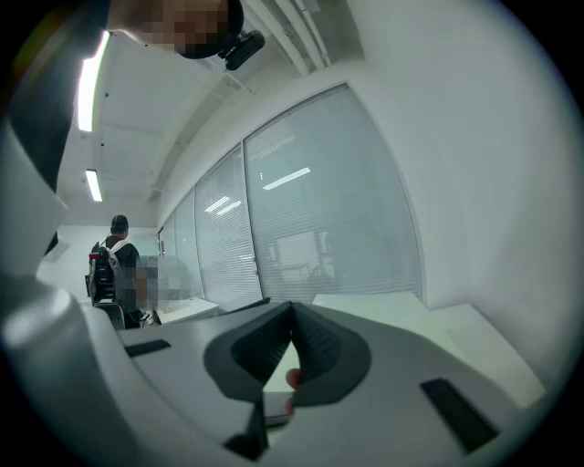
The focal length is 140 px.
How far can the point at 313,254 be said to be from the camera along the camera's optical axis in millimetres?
809

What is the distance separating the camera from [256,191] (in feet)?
3.422

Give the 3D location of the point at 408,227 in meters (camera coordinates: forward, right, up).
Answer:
(0.562, 0.562, 0.028)

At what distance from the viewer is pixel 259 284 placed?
101.0cm

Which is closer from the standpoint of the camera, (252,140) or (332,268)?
(332,268)

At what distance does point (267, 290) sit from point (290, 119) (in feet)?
4.393

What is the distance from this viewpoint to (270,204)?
0.970 meters

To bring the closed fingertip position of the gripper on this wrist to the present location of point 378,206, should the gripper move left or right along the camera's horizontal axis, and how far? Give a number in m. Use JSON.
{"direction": "right", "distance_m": 0.439}

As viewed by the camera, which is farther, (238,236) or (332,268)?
(238,236)

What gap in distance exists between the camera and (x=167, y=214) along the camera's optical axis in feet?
7.601

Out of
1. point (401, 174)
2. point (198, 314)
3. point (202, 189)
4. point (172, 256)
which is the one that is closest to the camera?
point (401, 174)

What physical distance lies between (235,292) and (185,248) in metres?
1.274

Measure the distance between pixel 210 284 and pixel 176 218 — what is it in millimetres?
1512

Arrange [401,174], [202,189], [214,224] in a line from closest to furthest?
1. [401,174]
2. [214,224]
3. [202,189]

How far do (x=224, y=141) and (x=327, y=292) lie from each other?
1825 mm

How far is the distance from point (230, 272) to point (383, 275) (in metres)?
1.206

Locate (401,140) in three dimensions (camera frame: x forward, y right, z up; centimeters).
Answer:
(54.9, 58.9, 51.0)

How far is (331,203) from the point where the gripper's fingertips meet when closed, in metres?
0.722

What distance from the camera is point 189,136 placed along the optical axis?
180.2 cm

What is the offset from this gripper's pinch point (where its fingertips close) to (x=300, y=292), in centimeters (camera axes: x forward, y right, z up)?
(74.2, 5.0, -32.9)

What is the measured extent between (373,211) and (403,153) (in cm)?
36.4

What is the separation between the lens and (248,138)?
1127 mm

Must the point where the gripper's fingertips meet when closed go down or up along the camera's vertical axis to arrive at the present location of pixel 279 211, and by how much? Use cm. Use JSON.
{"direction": "up", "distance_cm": 20.5}

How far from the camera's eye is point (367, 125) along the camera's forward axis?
0.645 metres

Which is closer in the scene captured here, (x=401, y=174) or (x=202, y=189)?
(x=401, y=174)

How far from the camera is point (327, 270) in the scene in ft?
2.513

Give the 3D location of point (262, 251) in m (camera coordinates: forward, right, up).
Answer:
(1.004, -0.236, -0.134)
